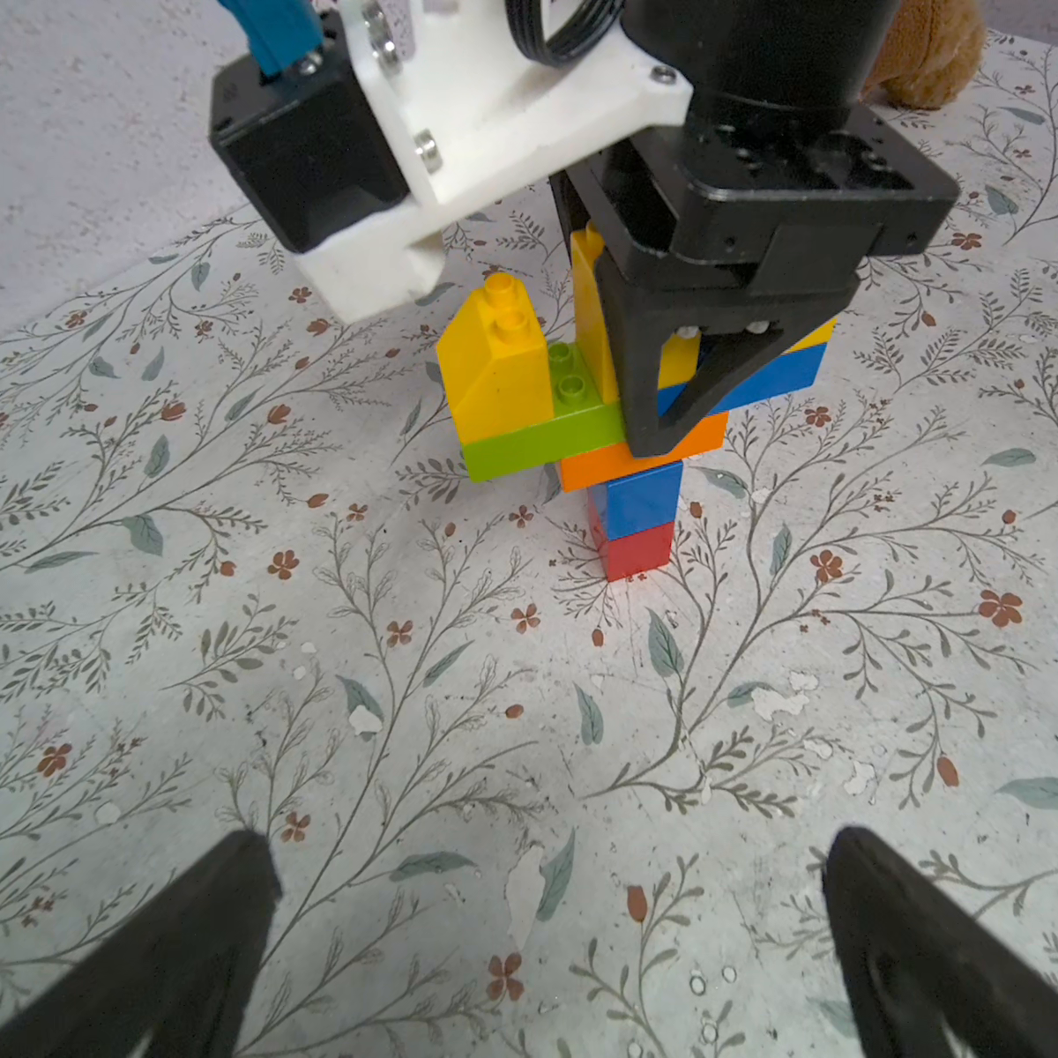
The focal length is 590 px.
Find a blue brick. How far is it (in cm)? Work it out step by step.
Location: (637, 501)
Edge pixels: (599, 514), (679, 491)
Span in the image = √((679 - 599)² + (514 - 491)²) = 83 px
Real span ≈ 3.3 cm
Depth = focal length × real span / span in the image = 590 × 3.3 / 83 = 23.5 cm
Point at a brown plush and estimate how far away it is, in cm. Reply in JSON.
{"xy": [931, 53], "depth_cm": 38.3}
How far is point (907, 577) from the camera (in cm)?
27.2
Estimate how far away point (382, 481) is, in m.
0.331
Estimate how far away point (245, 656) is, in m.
0.289
